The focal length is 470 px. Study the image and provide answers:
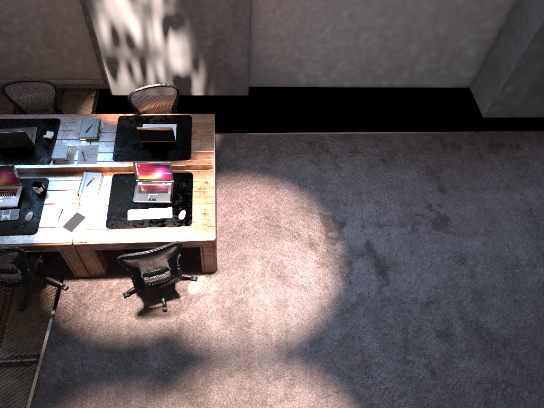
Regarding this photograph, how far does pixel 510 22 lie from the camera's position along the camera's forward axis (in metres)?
6.30

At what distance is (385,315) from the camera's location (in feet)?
16.8

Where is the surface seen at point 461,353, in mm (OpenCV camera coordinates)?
(1995, 1566, 4950)

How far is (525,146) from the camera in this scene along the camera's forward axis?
6720 millimetres

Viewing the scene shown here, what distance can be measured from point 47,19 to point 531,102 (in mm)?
6689

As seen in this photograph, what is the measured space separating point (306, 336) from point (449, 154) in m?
3.35

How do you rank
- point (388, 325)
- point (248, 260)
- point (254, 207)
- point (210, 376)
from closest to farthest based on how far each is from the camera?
point (210, 376)
point (388, 325)
point (248, 260)
point (254, 207)

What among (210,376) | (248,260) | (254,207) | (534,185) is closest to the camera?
(210,376)

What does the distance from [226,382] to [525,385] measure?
9.99 ft

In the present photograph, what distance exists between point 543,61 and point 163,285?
18.3 feet

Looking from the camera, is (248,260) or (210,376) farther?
(248,260)

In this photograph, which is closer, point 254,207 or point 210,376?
point 210,376

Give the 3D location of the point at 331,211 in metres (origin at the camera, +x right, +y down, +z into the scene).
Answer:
(0.74, 0.10, 5.85)

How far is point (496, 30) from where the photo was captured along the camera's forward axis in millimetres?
6508

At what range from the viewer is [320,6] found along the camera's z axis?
6.01m

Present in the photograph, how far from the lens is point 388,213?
5893 mm

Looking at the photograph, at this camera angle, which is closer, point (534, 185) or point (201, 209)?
point (201, 209)

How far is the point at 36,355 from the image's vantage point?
183 inches

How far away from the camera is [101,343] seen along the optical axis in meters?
4.74

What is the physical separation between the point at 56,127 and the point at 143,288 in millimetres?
2172

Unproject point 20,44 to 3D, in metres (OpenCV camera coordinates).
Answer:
(-3.28, -2.08, 6.15)

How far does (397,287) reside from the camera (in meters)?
5.33

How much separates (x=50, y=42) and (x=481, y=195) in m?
5.98
